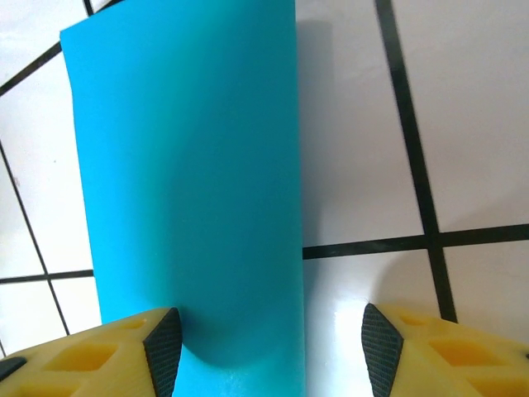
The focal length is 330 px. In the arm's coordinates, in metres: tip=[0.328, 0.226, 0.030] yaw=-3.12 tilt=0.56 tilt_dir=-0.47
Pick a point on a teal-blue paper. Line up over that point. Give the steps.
Teal-blue paper: at (184, 90)
Where the gripper would land: (271, 322)
Offset right in the picture ≈ -0.024 m
Offset up in the picture ≈ 0.065 m
Picture right, in the arm's axes = (cos(yaw), sin(yaw)) = (cos(-3.12), sin(-3.12)) = (-1.000, -0.022)
Picture up, in the arm's axes = (-sin(yaw), cos(yaw)) = (0.022, -1.000)
Move = offset right × picture right + offset up × picture up = -0.024 × (-1.000, -0.022) + 0.065 × (0.022, -1.000) = (0.025, -0.064) m
Goal = tip + move = (0.328, 0.226) + (0.025, -0.064) = (0.353, 0.162) m
Length of the move = √(0.025² + (-0.064)²) = 0.069 m
Lined up to begin with (within 0.02 m)? 0.069 ≥ 0.02, so no
